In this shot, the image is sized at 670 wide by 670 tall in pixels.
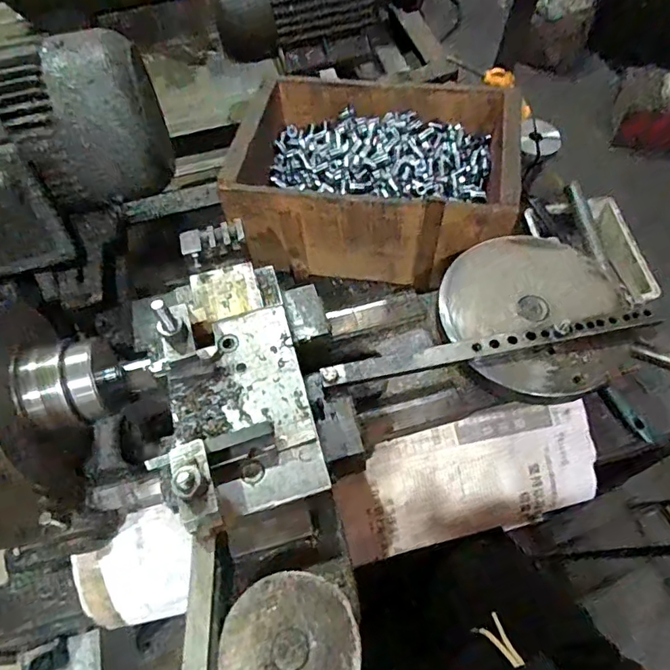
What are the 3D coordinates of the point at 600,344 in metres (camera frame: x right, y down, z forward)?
(0.259, 0.010, 0.490)

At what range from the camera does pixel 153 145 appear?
59.9cm

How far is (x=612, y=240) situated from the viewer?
2.257 ft

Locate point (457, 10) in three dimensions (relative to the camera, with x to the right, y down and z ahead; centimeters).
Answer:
(57.0, -151.4, 234.4)

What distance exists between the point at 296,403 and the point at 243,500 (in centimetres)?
8.6

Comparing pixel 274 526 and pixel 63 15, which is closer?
pixel 274 526

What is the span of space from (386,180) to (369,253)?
99 millimetres

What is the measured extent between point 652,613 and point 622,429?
87.8cm

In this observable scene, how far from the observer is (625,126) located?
2017mm

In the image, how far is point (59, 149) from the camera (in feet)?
1.814

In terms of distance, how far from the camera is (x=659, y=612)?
115.1 cm

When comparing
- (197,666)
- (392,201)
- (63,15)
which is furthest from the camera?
(63,15)

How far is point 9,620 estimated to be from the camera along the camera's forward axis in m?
0.530

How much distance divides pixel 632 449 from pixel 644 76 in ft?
6.133

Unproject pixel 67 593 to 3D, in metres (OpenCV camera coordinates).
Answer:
(-0.293, 0.284, 0.550)

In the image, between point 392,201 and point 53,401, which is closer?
point 53,401

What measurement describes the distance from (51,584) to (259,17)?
0.814 m

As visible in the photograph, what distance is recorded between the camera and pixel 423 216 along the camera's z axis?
581 mm

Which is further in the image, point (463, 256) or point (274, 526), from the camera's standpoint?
point (463, 256)

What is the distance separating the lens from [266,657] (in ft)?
1.157

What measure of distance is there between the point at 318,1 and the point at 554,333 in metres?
0.680

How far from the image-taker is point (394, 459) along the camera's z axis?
55.3 cm

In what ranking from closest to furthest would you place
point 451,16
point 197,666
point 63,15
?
point 197,666
point 63,15
point 451,16
